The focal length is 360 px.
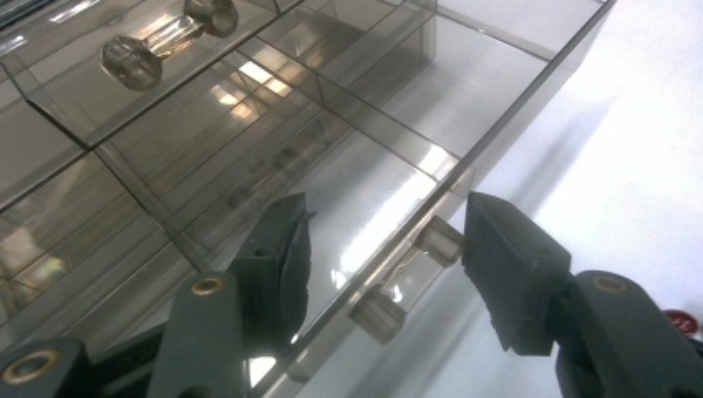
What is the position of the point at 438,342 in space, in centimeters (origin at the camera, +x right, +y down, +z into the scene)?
(3.0, 5.0, 12.4)

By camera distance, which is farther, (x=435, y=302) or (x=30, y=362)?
(x=435, y=302)

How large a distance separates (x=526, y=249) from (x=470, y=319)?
6.5cm

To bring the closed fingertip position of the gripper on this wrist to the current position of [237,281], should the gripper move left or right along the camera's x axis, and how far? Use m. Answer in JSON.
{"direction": "left", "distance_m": 0.031}

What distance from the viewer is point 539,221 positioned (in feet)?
0.46

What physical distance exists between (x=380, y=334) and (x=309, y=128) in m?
0.10

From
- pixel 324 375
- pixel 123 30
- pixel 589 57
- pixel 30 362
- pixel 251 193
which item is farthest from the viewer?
pixel 589 57

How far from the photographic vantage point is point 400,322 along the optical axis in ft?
0.28

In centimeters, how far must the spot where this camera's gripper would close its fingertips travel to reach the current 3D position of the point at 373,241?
3.6

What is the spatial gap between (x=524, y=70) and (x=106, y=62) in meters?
0.18

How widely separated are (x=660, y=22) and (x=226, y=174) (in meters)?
0.23

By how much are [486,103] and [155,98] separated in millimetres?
145

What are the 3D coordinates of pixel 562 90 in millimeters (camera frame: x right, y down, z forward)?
(103, -53, 174)

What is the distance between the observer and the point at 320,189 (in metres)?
0.17

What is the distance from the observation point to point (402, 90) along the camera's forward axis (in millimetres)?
191

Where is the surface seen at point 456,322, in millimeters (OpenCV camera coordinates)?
(37, 43, 126)

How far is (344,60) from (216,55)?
5.7 cm

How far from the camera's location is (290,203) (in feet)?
0.30

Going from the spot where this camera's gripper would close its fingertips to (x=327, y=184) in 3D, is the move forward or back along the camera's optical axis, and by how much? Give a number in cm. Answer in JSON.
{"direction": "forward", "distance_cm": 5.3}

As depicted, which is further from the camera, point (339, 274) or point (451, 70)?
point (451, 70)

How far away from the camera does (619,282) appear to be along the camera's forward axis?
0.216ft

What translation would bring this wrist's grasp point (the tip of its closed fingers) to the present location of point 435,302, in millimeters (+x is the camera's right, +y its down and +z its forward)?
(21, 30, 18)

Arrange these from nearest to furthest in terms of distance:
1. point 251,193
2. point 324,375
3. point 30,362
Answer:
1. point 30,362
2. point 324,375
3. point 251,193

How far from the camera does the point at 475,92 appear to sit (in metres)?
0.18

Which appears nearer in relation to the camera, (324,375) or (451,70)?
(324,375)

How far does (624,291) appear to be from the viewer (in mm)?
64

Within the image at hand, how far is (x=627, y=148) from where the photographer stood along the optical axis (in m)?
0.15
